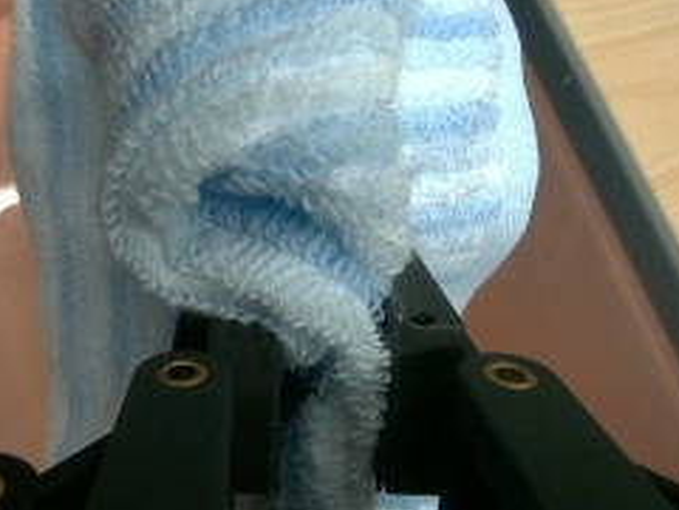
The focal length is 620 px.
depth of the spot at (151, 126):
7.9 cm
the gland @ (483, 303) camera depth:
gland not found
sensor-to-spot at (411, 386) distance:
7.9 cm
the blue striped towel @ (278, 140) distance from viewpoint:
7.9 cm
